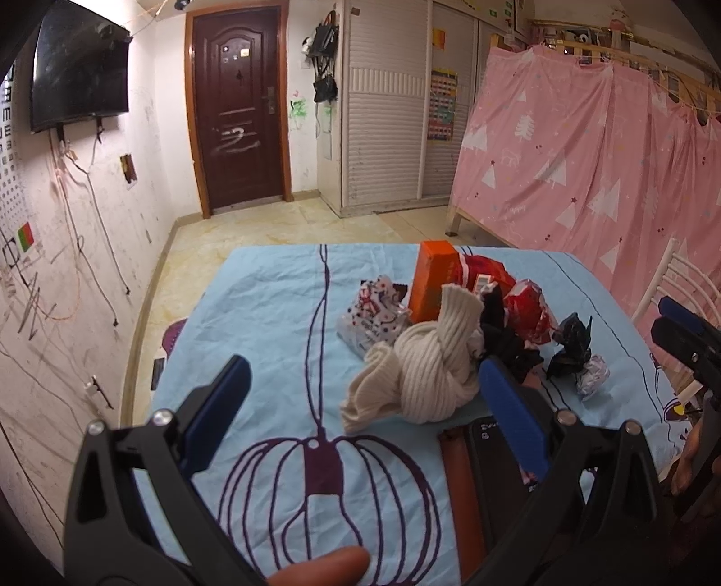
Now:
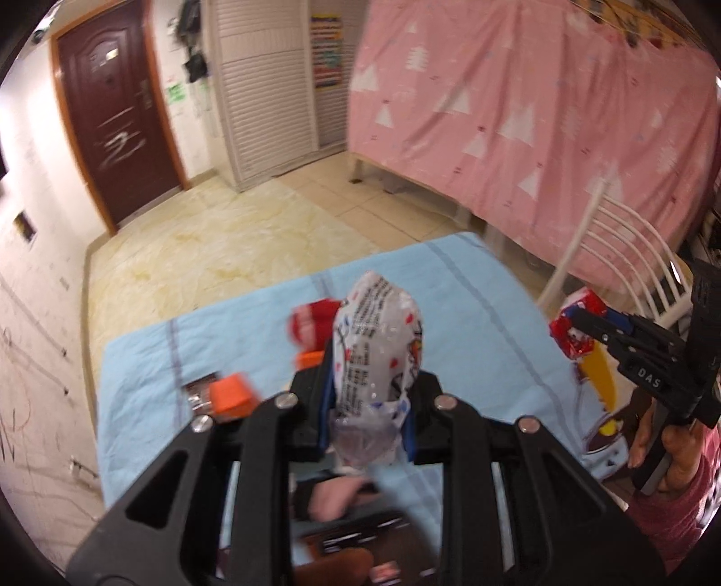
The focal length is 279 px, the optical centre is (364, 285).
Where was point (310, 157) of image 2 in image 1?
[412, 203]
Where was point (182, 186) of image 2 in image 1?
[284, 197]
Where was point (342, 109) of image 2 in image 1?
[448, 165]
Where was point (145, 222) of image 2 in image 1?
[241, 217]
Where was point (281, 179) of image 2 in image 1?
[382, 216]
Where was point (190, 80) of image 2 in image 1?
[316, 100]
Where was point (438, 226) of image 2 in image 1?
hidden
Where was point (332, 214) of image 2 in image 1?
hidden
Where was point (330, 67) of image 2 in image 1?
[444, 122]
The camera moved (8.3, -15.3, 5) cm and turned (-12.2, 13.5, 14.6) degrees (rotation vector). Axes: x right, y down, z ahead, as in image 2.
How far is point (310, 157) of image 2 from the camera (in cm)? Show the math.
Match in image 1: (412, 203)
Lens distortion: too large to triangulate
Depth by eye: about 220.0 cm
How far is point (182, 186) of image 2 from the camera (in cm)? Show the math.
Match in image 1: (284, 197)
Lens distortion: too large to triangulate
Depth by eye: about 202.2 cm
